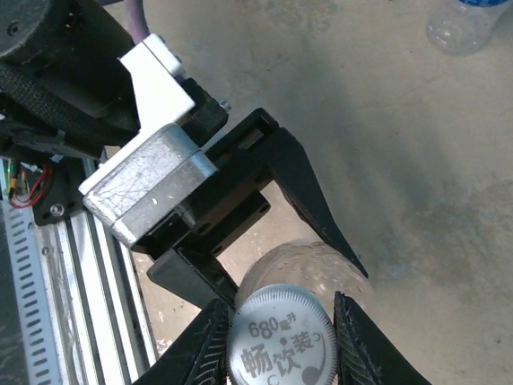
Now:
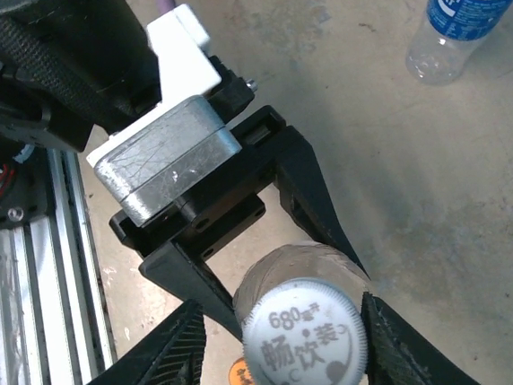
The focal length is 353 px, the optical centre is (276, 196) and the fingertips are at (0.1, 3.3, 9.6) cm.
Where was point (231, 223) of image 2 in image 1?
[236, 225]
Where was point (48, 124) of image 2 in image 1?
[64, 138]
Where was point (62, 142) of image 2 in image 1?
[79, 152]
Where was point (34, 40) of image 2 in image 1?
[27, 80]
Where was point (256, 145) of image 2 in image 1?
[250, 150]
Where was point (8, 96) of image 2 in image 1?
[25, 118]
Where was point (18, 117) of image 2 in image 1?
[38, 133]
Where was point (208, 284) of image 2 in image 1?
[210, 285]
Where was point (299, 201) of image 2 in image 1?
[294, 201]
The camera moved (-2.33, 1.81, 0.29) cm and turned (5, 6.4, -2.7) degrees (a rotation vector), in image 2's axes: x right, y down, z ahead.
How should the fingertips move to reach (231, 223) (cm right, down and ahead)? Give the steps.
Same point in image 1: (236, 225)
Lens distortion: small
Without the rotation = (236, 225) rotated by (-5, -6.4, 2.7) degrees = (193, 254)
Disparity in x = 193 − 231 = -38 px
Pixels from centre = 193 − 276 = -83 px
Depth = (focal length × move right − pixels from centre × move ahead) ÷ disparity = (353 × (-2.33) − (-83) × 0.29) ÷ (-38) = (-822.49 − (-24.07)) ÷ (-38) = -798.42 ÷ (-38) = 21.0 cm
Right of the camera = (x − centre x) × depth ÷ focal length = (231 − 276) × 21.0 ÷ 353 = -2.7 cm
Down from the camera = (y − centre y) × depth ÷ focal length = (223 − 196) × 21.0 ÷ 353 = 1.6 cm
Offset = (right, down, depth) − fingertips = (-2.7, 1.6, 21.0) − (0.1, 3.3, 9.6) = (-2.8, -1.7, 11.4) cm
Between the fingers? no
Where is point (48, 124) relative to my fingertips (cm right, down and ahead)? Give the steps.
Same point in image 1: (64, 138)
Lens distortion: small
Without the rotation = (64, 138) rotated by (-5, -6.4, 2.7) degrees = (12, 155)
Disparity in x = 12 − 48 = -36 px
Pixels from centre = 12 − 276 = -264 px
Depth = (focal length × move right − pixels from centre × move ahead) ÷ disparity = (353 × (-2.33) − (-264) × 0.29) ÷ (-36) = (-822.49 − (-76.56)) ÷ (-36) = -745.93 ÷ (-36) = 20.7 cm
Right of the camera ≈ -13.5 cm
Down from the camera ≈ -4.3 cm
Offset = (right, down, depth) − fingertips = (-13.5, -4.3, 20.7) − (0.1, 3.3, 9.6) = (-13.6, -7.6, 11.1) cm
Between the fingers? no
